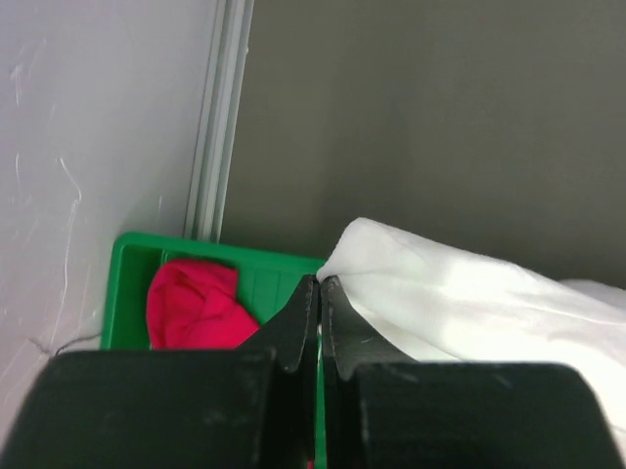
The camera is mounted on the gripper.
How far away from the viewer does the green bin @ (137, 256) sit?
36.9 centimeters
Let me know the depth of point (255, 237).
39.5 centimeters
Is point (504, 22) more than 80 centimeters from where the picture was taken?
No
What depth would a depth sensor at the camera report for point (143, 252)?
37.5 centimeters
